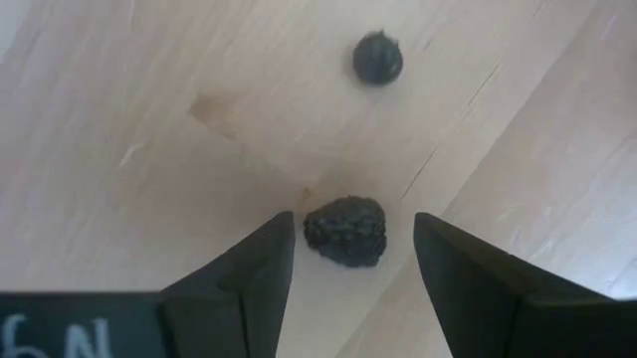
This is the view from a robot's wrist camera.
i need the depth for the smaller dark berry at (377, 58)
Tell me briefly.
The distance between the lens and the smaller dark berry at (377, 58) is 0.102 metres.
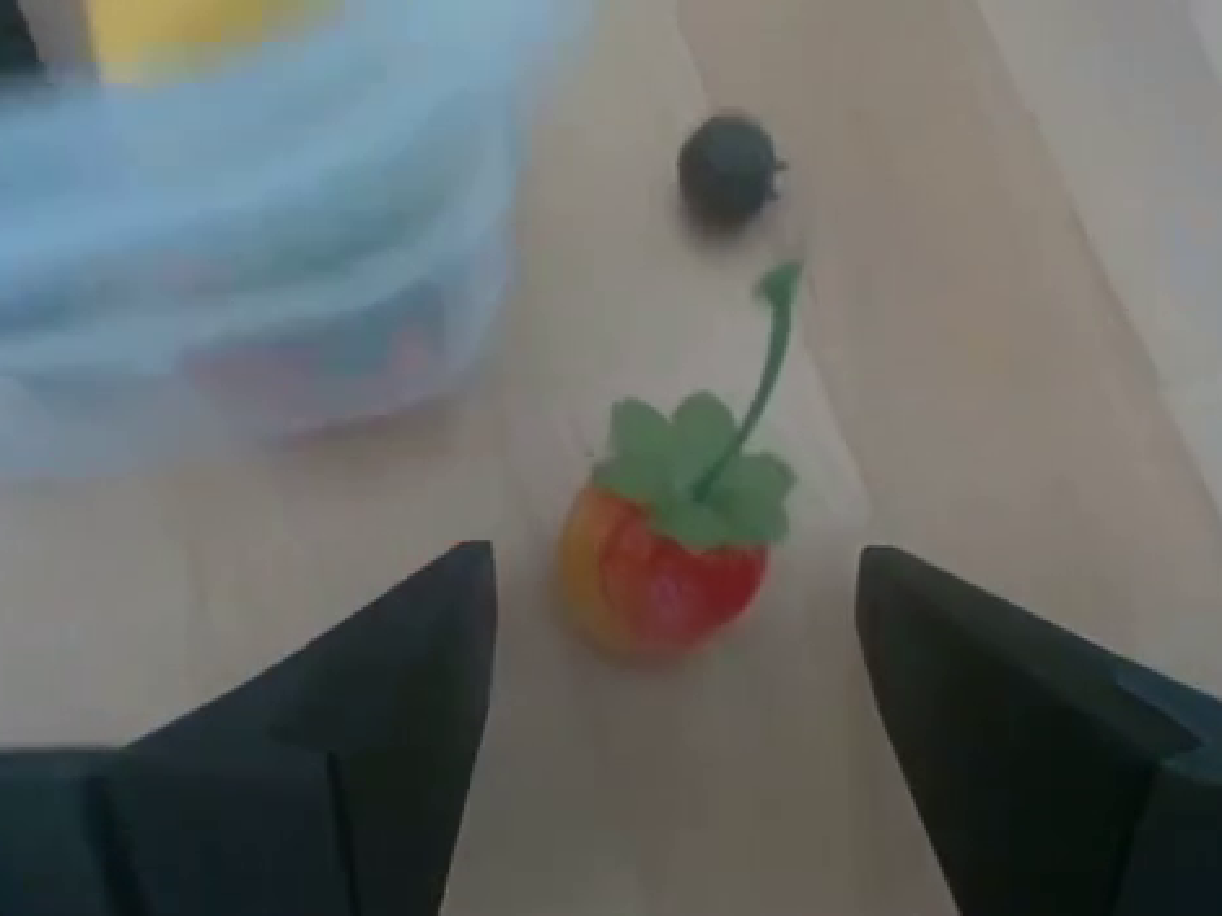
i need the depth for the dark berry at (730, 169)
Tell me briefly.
The distance between the lens and the dark berry at (730, 169) is 0.129 metres.
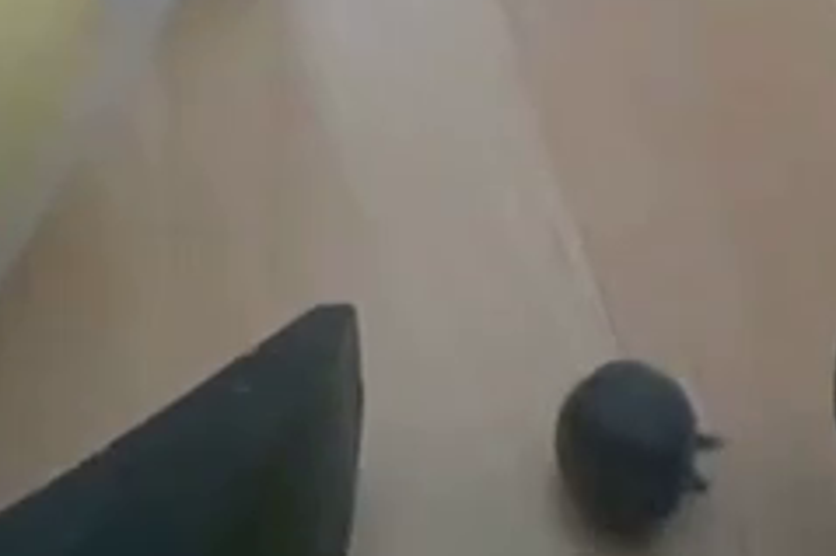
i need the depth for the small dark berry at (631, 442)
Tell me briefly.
The distance between the lens and the small dark berry at (631, 442) is 0.116 metres.
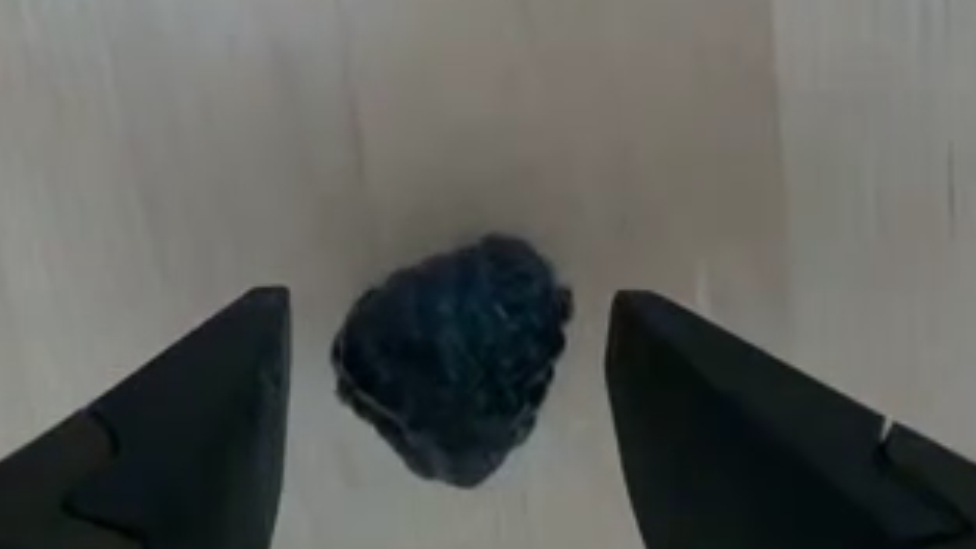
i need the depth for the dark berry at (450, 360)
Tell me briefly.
The distance between the lens and the dark berry at (450, 360) is 0.106 metres.
